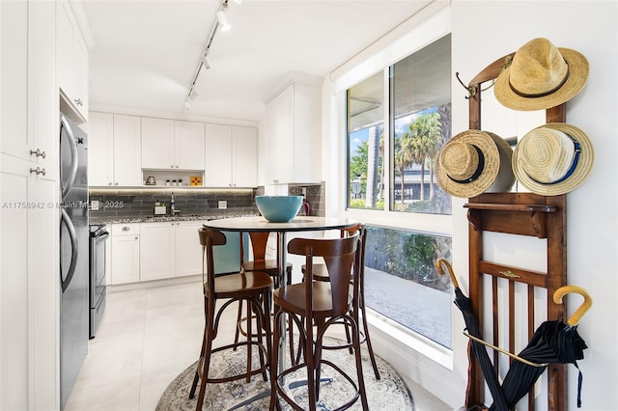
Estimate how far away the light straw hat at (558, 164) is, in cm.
112.8
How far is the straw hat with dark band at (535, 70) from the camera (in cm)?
115.2
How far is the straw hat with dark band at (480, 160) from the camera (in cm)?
136.1
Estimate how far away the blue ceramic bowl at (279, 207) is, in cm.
181.3
